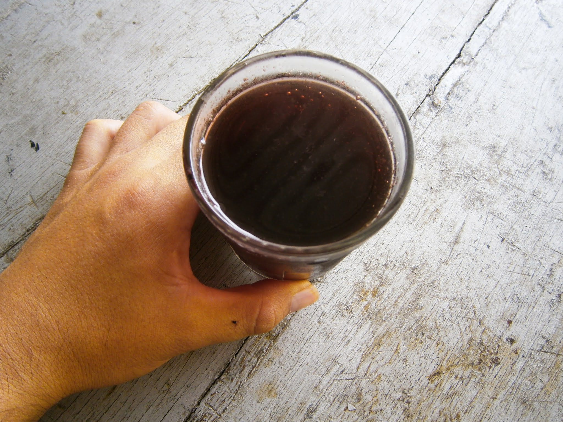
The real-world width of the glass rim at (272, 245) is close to 0.072 m.
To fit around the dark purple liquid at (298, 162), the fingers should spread 0.067 m.
